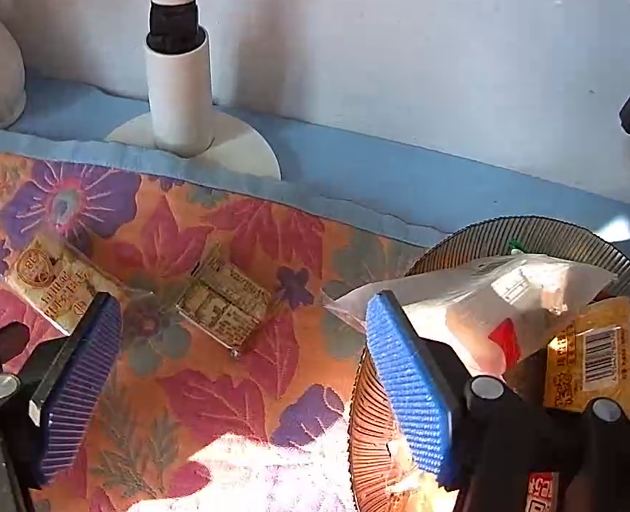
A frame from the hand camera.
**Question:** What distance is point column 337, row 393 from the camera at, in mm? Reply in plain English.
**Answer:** Along the camera's viewing axis, point column 337, row 393 is 282 mm out.

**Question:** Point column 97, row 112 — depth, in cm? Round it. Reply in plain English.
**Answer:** The camera sees point column 97, row 112 at a depth of 37 cm.

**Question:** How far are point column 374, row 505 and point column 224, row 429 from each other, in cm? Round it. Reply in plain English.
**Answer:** distance from point column 374, row 505 to point column 224, row 429 is roughly 10 cm

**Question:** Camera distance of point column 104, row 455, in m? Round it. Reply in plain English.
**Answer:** The camera sees point column 104, row 455 at a depth of 0.23 m.

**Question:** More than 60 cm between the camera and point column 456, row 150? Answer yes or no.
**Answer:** no

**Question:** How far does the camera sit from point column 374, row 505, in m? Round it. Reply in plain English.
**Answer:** Point column 374, row 505 has a depth from the camera of 0.20 m.

